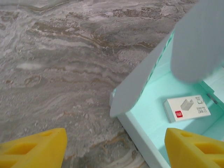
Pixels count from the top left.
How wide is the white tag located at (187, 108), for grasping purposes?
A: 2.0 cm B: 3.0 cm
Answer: B
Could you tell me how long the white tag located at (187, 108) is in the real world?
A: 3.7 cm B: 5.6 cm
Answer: B
